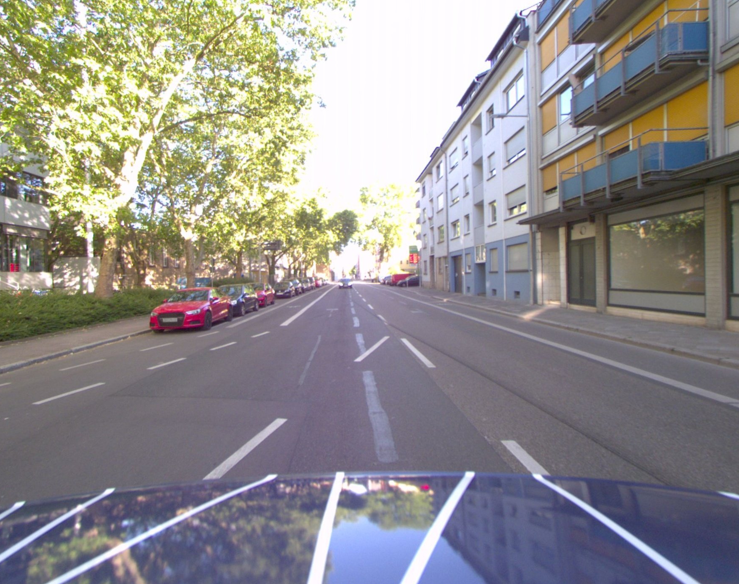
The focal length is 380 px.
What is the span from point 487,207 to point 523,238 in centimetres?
531

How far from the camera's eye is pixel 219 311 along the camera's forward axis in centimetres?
1336

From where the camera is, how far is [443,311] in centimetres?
1819

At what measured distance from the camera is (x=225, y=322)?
1467 centimetres

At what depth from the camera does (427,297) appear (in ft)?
98.5

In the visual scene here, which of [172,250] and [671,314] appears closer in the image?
[671,314]

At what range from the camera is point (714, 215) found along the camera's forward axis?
31.5 ft

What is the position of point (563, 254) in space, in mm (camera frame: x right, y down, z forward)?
(7604, -1525, 15862)

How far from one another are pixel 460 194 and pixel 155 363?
2584 centimetres

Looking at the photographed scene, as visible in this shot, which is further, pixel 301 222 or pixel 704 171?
pixel 301 222

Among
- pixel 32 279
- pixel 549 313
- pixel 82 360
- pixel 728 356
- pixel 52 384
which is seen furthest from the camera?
pixel 32 279

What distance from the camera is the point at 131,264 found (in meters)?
40.8

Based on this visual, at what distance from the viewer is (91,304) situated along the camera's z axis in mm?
13226

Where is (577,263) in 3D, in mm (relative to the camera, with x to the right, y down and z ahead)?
(7856, -1115, 15344)

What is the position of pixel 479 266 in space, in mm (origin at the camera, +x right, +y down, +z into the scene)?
(7326, -1753, 26665)

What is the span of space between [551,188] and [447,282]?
1883 centimetres

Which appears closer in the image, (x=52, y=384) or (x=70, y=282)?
(x=52, y=384)

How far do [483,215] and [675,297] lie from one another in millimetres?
16500

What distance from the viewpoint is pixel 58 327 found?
11.0m

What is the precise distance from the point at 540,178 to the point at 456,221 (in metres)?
13.5

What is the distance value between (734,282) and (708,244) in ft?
3.42

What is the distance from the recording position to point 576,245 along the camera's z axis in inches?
598

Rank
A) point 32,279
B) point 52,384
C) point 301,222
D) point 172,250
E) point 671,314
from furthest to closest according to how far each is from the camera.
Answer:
1. point 172,250
2. point 301,222
3. point 32,279
4. point 671,314
5. point 52,384
